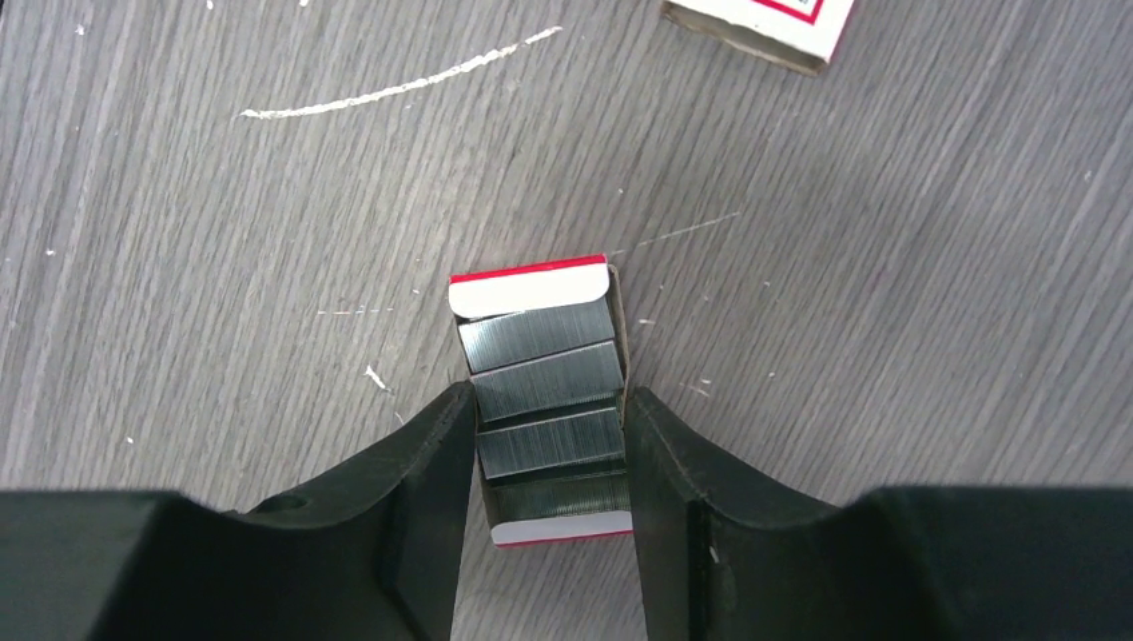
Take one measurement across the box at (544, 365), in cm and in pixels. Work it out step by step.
Actual size ≈ 7.0 cm
Opposite edges: (530, 264), (570, 538)
Size in the image = √((570 − 530)² + (538 − 264)²) = 277 px
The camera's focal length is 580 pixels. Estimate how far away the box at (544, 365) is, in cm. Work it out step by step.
Distance from the camera = focal length × actual size / size in the image = 580 × 7.0 / 277 = 14.7 cm
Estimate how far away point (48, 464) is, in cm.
15.9
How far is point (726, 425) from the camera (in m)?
0.15
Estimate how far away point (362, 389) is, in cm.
15.3
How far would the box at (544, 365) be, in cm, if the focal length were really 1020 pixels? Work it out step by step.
Distance from the camera = focal length × actual size / size in the image = 1020 × 7.0 / 277 = 25.8 cm
